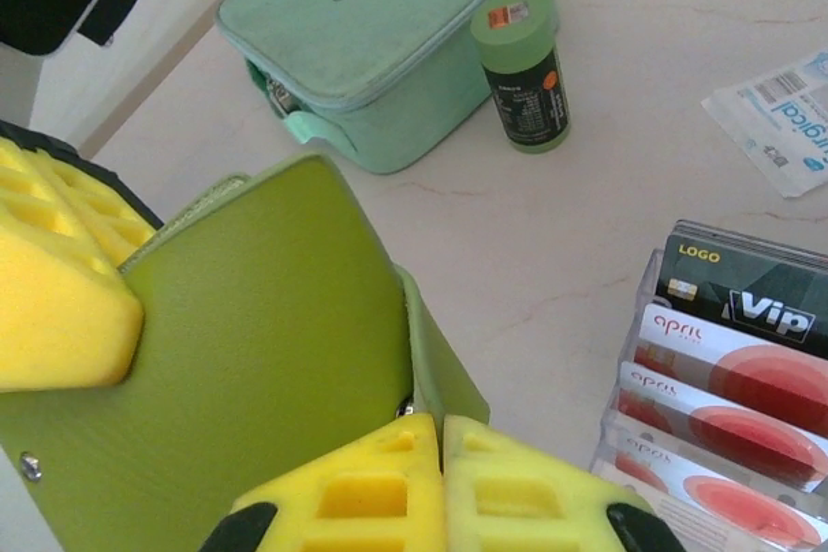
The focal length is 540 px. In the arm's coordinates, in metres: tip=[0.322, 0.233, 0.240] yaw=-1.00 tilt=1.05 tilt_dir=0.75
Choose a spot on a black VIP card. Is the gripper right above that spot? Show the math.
Black VIP card: at (760, 288)
Going straight down, the gripper lands at: (571, 534)
Gap right in the image ≈ 0.093 m
Gap up in the image ≈ 0.077 m
Image right, in the arm's axes = (cos(yaw), sin(yaw)) = (cos(-1.00), sin(-1.00)) = (0.540, -0.841)
Image up, in the arm's axes = (-sin(yaw), cos(yaw)) = (0.841, 0.540)
Move = gap right × image right + gap up × image up = 0.093 × (0.540, -0.841) + 0.077 × (0.841, 0.540) = (0.115, -0.037) m
Target = tip + move = (0.322, 0.233) + (0.115, -0.037) = (0.437, 0.196) m
Length of the move = √(0.115² + (-0.037)²) = 0.121 m
Lined up (within 0.02 m)? 0.121 ≥ 0.02, so no
